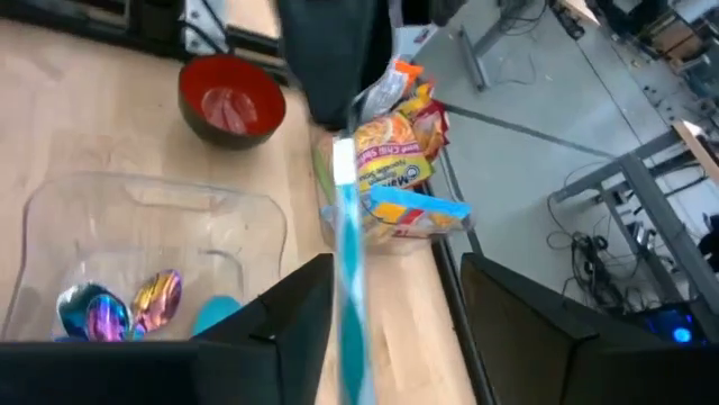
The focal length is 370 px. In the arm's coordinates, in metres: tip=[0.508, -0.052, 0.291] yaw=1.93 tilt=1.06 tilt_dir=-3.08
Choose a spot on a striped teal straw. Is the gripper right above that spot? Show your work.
Striped teal straw: at (349, 243)
Where the gripper would land: (219, 397)
Gap right in the picture ~ -0.020 m (as if seen from straight overhead; perspective puts the point's pixel right of the landing spot)
Gap up in the picture ~ -0.003 m
Picture right, in the arm's axes = (cos(yaw), sin(yaw)) = (cos(1.93), sin(1.93)) = (-0.352, 0.936)
Picture up, in the arm's axes = (-sin(yaw), cos(yaw)) = (-0.936, -0.352)
Move = gap right * picture right + gap up * picture up = -0.020 * (-0.352, 0.936) + (-0.003) * (-0.936, -0.352) = (0.010, -0.018) m
New position = tip + move = (0.508, -0.052) + (0.010, -0.018) = (0.518, -0.070) m
Length of the move = sqrt(0.010**2 + (-0.018)**2) = 0.021 m
Lined up (within 0.02 m)? 0.021 >= 0.02, so no
